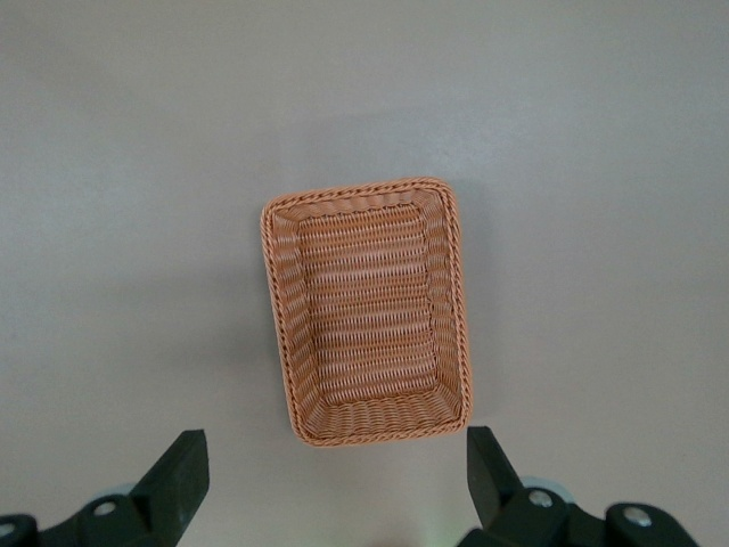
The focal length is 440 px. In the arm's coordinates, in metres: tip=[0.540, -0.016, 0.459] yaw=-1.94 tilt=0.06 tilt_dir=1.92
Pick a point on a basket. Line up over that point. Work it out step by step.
Basket: pixel (362, 259)
Spot straight below the gripper: (371, 267)
Offset right in the image: about -0.012 m
Offset up in the image: about 0.011 m
Image right, in the arm's axes = (cos(yaw), sin(yaw)) = (cos(-1.94), sin(-1.94)) = (-0.361, -0.933)
Image up, in the arm's axes = (-sin(yaw), cos(yaw)) = (0.933, -0.361)
Move = offset right * image right + offset up * image up = -0.012 * (-0.361, -0.933) + 0.011 * (0.933, -0.361) = (0.015, 0.007) m
New position = tip + move = (0.540, -0.016) + (0.015, 0.007) = (0.555, -0.009) m
Length of the move = sqrt(0.015^2 + 0.007^2) = 0.017 m
Lined up before moving (within 0.02 m)? 0.017 < 0.02, so yes
